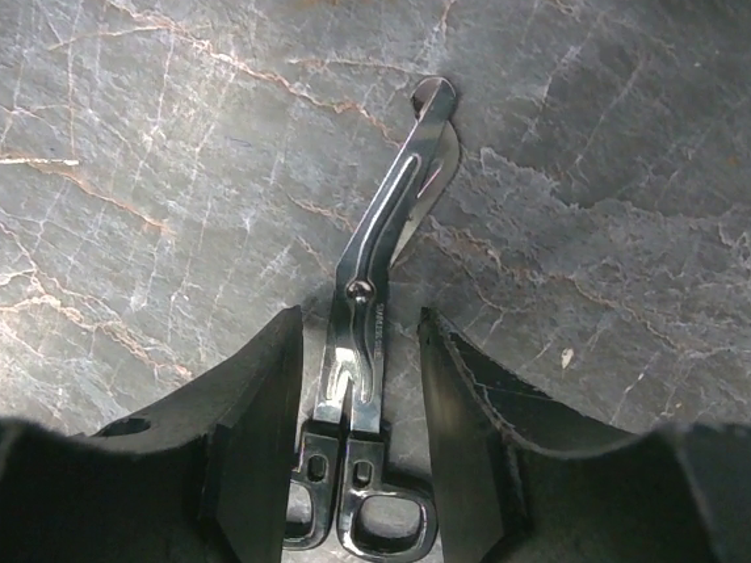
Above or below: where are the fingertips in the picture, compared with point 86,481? above
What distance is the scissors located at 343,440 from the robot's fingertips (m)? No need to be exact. 0.04 m
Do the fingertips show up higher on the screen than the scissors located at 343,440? yes
